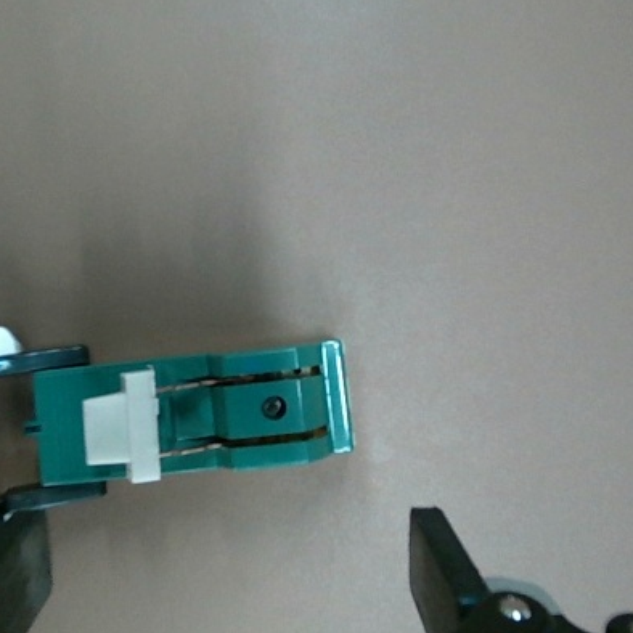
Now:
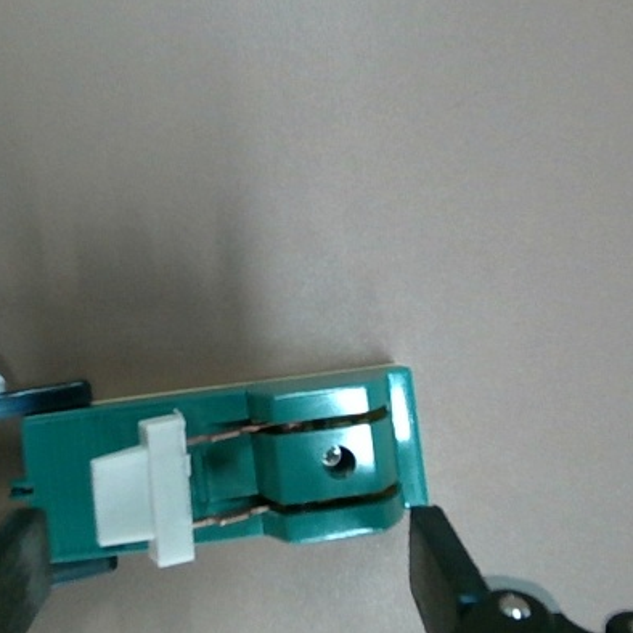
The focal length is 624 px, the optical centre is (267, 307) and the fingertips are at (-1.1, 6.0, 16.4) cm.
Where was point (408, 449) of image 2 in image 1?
[338, 403]
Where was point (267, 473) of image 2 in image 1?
[220, 417]
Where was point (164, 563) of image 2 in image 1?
[136, 480]
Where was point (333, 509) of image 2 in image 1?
[269, 445]
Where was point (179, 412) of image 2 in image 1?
[152, 367]
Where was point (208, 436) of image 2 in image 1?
[173, 386]
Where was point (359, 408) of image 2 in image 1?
[291, 366]
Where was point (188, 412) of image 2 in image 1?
[161, 369]
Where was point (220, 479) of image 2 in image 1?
[186, 423]
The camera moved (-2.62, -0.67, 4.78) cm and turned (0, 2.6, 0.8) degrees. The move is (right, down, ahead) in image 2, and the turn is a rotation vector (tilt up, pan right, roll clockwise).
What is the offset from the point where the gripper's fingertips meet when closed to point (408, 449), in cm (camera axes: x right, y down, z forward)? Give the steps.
Match in image 1: (338, 403)
Lens distortion: small
Corrected for the turn = (338, 403) rotated by (0, -2.6, -0.8) degrees = (311, 402)
Parallax in x = 311 - 408 = -97 px
Pixels from centre = 311 - 267 = 44 px
Depth = (focal length * move right - pixels from centre * move ahead) / parallax = (624 * (-2.62) - 44 * 4.78) / (-97) = (-1634.88 - 210.32) / (-97) = -1845.2 / (-97) = 19.0 cm
Right of the camera = (x - centre x) * depth / focal length = (408 - 267) * 19.0 / 624 = 4.3 cm
Down from the camera = (y - centre y) * depth / focal length = (449 - 307) * 19.0 / 624 = 4.3 cm
From the fingertips = (right, down, depth) - fingertips = (4.3, 4.3, 19.0) - (-1.1, 6.0, 16.4) = (5.4, -1.7, 2.6) cm
Between the fingers? no
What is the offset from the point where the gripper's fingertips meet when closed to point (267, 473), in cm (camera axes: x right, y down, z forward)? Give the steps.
Match in image 1: (220, 417)
Lens distortion: small
Corrected for the turn = (220, 417) rotated by (0, -2.6, -0.8) degrees = (193, 418)
Parallax in x = 193 - 267 = -74 px
Pixels from centre = 193 - 267 = -74 px
Depth = (focal length * move right - pixels from centre * move ahead) / parallax = (624 * (-2.62) - (-74) * 4.78) / (-74) = (-1634.88 - (-353.72)) / (-74) = -1281.16 / (-74) = 17.3 cm
Right of the camera = (x - centre x) * depth / focal length = (267 - 267) * 17.3 / 624 = 0.0 cm
Down from the camera = (y - centre y) * depth / focal length = (473 - 307) * 17.3 / 624 = 4.6 cm
From the fingertips = (right, down, depth) - fingertips = (0.0, 4.6, 17.3) - (-1.1, 6.0, 16.4) = (1.1, -1.4, 0.9) cm
Between the fingers? maybe
